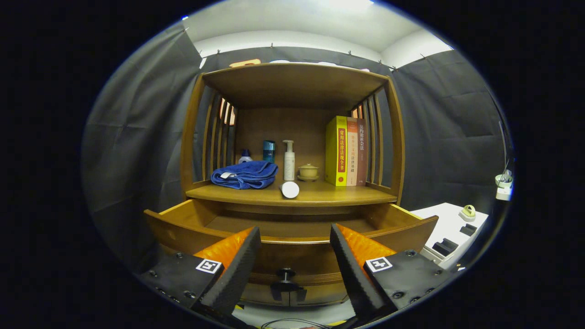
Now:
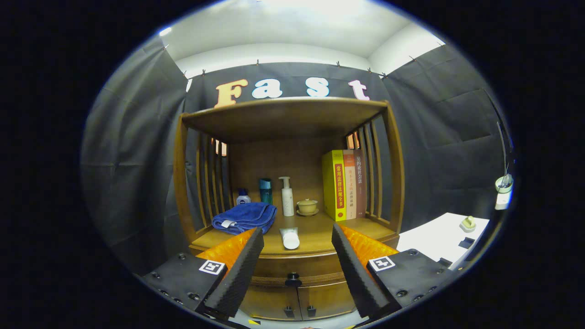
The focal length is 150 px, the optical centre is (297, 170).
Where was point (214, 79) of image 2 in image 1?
[228, 58]
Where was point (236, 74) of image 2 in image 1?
[250, 54]
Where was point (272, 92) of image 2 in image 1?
hidden
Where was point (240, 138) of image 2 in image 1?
[250, 103]
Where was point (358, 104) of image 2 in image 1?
[363, 74]
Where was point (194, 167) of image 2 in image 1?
[199, 136]
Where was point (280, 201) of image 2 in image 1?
[282, 164]
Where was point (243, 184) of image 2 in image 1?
[247, 146]
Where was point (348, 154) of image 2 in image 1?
[352, 121]
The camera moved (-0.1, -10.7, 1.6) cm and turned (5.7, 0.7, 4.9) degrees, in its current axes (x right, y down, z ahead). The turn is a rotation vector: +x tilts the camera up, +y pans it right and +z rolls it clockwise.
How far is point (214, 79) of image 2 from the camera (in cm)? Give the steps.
In image 1: (228, 58)
Lens distortion: too large to triangulate
Depth ≈ 103.5 cm
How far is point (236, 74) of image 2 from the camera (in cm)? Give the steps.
In image 1: (250, 54)
Lens distortion: too large to triangulate
Depth ≈ 109.1 cm
